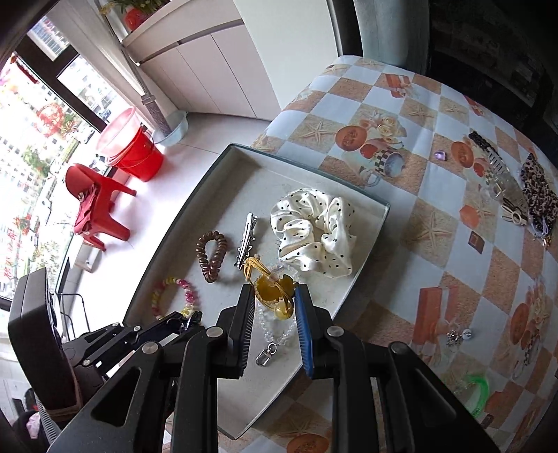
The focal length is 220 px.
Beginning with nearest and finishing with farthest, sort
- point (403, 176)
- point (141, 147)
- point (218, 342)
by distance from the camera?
1. point (218, 342)
2. point (403, 176)
3. point (141, 147)

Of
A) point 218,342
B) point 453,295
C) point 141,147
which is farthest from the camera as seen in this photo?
point 141,147

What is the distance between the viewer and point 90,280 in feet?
3.94

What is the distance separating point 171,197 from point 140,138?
18.43 inches

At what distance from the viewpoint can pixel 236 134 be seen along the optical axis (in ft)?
3.74

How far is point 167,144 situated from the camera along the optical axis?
1332 millimetres

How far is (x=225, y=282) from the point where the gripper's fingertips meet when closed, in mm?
122

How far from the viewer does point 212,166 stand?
25.8 cm

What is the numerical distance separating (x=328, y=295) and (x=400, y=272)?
0.263ft

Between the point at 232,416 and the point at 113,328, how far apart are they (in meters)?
0.17

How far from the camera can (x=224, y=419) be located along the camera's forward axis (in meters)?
0.18

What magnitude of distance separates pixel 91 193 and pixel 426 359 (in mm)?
1662

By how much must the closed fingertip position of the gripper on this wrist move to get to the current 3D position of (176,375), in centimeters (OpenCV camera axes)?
(-3.9, 1.7, -6.4)

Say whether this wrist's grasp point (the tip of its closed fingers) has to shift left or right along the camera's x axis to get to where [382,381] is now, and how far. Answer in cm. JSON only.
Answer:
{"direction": "right", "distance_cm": 4.1}

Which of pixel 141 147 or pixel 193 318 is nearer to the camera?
pixel 193 318

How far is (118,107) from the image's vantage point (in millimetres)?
1086

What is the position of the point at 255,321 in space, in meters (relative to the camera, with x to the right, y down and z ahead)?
(-0.019, 0.088, 0.214)

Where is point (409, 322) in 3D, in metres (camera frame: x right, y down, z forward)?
(0.137, 0.085, 0.172)

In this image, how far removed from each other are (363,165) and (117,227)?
140.2 cm

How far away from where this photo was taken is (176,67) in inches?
32.84

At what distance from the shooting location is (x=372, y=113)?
0.865ft

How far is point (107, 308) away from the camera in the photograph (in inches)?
41.33

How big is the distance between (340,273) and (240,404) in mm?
187

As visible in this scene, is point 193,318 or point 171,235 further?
point 171,235

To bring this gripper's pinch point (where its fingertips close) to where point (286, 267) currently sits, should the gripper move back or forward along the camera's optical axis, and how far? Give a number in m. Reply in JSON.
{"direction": "forward", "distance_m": 0.093}

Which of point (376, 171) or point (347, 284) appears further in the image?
point (376, 171)

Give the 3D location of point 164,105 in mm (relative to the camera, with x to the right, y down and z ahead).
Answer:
(-815, -994, 1226)
